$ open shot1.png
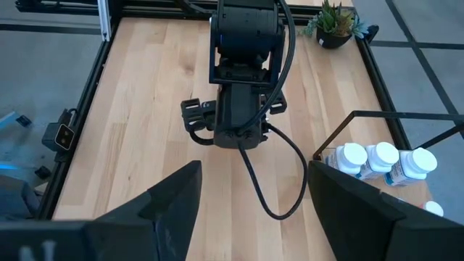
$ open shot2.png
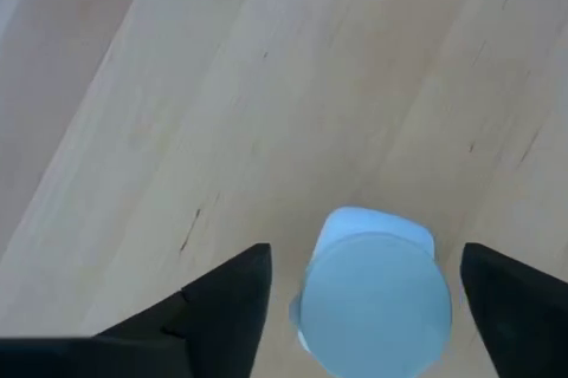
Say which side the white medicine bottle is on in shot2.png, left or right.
Right

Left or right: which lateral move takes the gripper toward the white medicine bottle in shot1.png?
Right

